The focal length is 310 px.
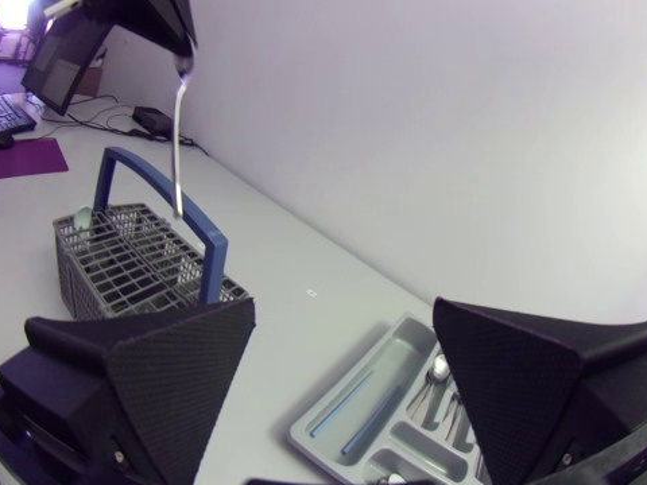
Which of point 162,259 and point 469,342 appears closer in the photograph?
point 469,342

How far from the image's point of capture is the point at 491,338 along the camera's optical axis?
66 mm

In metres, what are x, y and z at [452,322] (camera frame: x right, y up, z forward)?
(0.040, -0.026, 0.089)

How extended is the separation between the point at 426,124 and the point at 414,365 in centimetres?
55.6

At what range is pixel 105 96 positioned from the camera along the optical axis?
4.229 ft

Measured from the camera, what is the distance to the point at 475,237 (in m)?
0.69

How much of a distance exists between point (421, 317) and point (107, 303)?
643 mm

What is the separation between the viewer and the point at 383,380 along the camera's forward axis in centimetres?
45.6

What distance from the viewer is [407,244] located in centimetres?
77.2

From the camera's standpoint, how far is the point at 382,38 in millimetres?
689

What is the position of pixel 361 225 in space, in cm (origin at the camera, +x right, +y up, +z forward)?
(10.3, 4.5, 82.2)

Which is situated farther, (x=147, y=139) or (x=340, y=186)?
(x=147, y=139)

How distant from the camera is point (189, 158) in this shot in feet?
3.10

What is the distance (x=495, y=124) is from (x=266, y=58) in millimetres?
736

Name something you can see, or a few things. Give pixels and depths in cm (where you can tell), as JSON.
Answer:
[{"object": "organizer", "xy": [332, 438], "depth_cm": 32.6}, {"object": "fork", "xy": [178, 128]}, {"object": "basket", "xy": [131, 263], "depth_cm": 27.7}]

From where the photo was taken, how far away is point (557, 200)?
56.8 centimetres

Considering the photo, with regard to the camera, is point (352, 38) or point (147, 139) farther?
point (147, 139)

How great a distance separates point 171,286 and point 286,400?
0.670ft
